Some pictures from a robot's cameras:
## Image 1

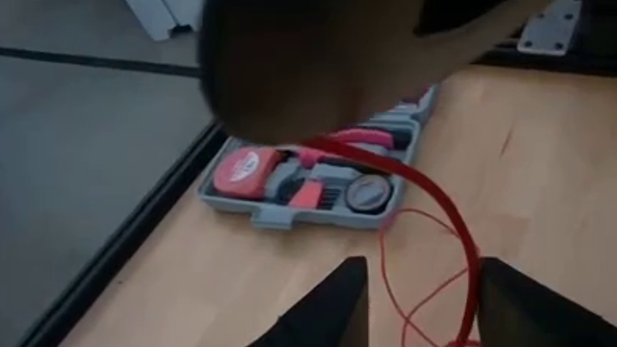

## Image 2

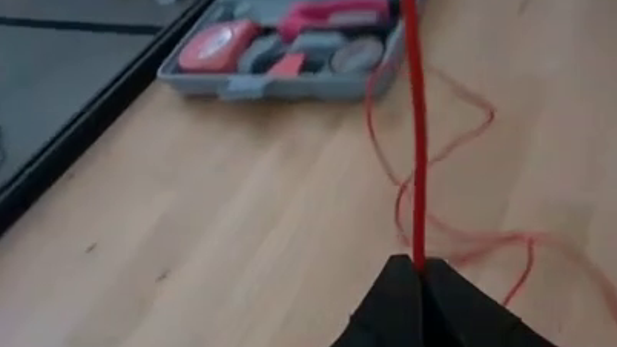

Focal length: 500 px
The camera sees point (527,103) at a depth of 0.302 metres.
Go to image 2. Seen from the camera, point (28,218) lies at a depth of 0.405 metres.
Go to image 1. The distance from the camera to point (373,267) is 0.404 metres.
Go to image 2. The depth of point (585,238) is 0.230 metres.
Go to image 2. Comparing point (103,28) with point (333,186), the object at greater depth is point (103,28).
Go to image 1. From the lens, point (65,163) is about 2.207 metres away.
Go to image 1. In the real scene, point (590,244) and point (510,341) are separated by 0.328 metres, point to point.
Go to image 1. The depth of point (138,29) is 2.924 metres.
